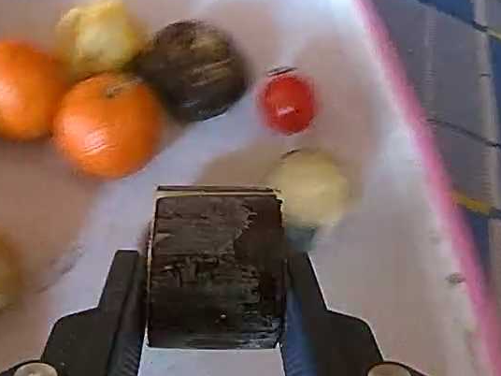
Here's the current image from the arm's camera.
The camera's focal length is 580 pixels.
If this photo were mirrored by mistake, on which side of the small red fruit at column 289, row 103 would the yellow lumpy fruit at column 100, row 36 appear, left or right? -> Right
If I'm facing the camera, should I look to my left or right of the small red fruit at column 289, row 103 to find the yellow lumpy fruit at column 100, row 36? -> Right
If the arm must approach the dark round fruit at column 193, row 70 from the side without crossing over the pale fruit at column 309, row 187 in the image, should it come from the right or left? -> Left
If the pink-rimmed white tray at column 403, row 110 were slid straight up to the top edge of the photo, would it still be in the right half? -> Yes
